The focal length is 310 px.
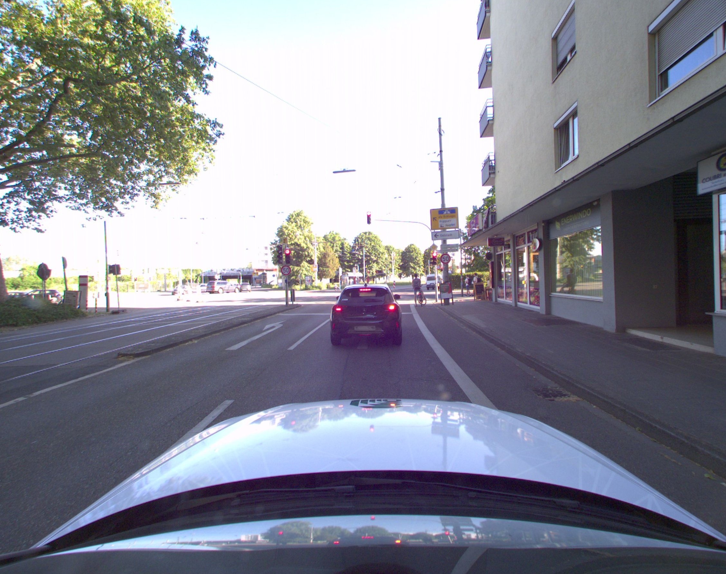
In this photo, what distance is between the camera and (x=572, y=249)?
994 cm

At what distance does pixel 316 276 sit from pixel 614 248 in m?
51.5

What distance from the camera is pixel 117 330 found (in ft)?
35.6

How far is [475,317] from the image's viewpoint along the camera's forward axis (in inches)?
423

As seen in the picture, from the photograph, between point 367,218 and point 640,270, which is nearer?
point 640,270

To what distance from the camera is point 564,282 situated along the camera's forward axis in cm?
1034

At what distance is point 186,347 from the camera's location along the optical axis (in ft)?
25.0

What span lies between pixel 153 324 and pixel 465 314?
1194 centimetres

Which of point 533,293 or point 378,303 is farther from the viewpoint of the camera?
point 533,293

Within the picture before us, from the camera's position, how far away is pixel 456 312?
12.5 m

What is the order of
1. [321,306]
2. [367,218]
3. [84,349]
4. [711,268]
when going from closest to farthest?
[711,268], [84,349], [321,306], [367,218]

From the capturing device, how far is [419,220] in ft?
57.2

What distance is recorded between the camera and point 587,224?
8028mm

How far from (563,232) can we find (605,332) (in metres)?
3.68

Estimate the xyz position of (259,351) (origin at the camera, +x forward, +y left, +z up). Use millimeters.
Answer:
(6887, 2222, -1381)

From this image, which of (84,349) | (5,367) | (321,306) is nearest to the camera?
(5,367)

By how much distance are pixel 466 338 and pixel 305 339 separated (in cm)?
415

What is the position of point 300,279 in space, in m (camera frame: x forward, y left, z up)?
(60.10, 11.82, 1.44)

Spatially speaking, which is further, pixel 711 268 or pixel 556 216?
pixel 556 216

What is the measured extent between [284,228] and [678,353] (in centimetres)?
5693

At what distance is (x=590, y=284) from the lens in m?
8.96

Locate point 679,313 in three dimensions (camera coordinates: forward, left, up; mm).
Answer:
(6881, -7183, -590)

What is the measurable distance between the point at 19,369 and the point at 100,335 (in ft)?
14.0
